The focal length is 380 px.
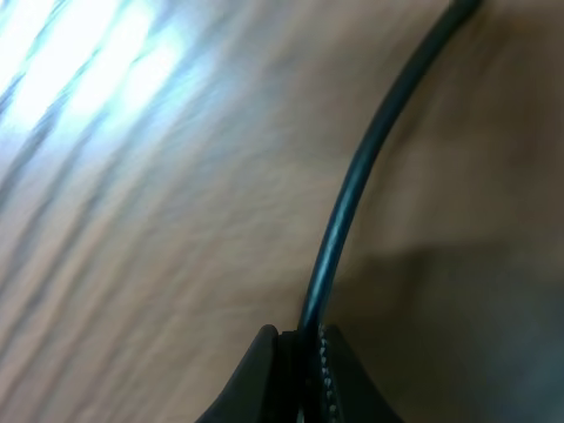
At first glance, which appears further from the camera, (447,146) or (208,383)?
(208,383)

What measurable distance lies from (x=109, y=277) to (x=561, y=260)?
0.132m

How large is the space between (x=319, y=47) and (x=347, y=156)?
2.7 cm

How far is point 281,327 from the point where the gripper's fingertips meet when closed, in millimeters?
20

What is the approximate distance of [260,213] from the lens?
0.103 metres

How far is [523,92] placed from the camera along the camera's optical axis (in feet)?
0.309

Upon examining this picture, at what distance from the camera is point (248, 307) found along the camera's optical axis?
11.2 cm

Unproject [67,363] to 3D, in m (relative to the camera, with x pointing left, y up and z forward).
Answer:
(0.064, -0.045, 0.116)

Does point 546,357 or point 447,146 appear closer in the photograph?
point 447,146

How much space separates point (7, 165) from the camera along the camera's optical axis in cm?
9.7

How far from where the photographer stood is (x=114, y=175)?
0.099 meters

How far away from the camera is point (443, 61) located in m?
0.091

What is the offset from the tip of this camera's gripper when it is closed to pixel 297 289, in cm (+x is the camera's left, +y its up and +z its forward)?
(-0.1, 1.1, 1.5)

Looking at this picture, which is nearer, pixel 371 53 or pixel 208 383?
pixel 371 53

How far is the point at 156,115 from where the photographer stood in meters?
0.094

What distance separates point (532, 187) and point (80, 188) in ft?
0.397

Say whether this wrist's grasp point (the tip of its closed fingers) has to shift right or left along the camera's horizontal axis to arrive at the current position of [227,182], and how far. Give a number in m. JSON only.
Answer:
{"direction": "left", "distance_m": 0.018}

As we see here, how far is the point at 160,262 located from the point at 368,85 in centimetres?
7.2

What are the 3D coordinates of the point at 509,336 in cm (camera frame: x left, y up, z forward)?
(-7.2, -4.0, 11.7)

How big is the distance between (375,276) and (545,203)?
5.3cm

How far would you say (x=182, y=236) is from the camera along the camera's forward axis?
0.342ft

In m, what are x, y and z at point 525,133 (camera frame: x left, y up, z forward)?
(-0.065, 0.021, 0.097)

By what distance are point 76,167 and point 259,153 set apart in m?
0.046

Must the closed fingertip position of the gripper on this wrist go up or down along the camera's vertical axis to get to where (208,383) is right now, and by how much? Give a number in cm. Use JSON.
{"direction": "down", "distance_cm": 2.0}

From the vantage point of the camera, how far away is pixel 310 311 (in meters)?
0.090
